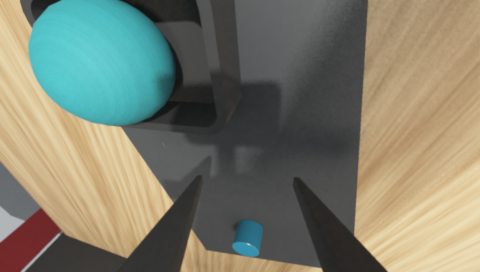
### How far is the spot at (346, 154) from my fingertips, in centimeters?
8.4

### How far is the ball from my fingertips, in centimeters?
9.0

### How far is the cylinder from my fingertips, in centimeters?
13.7

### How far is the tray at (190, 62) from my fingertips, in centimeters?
8.7

